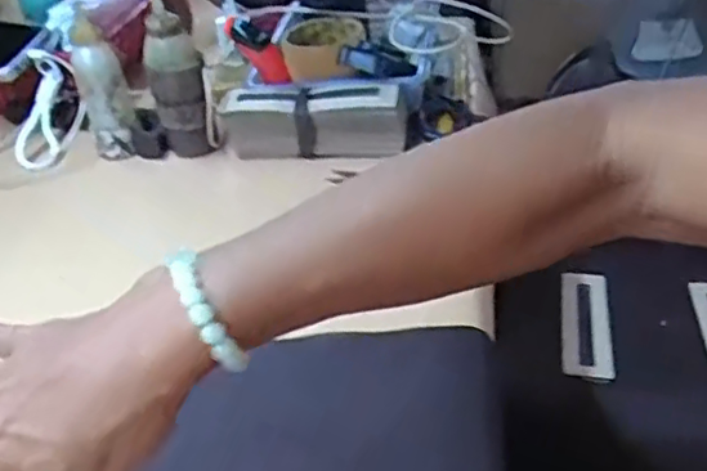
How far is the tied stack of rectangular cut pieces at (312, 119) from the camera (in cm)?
68.1
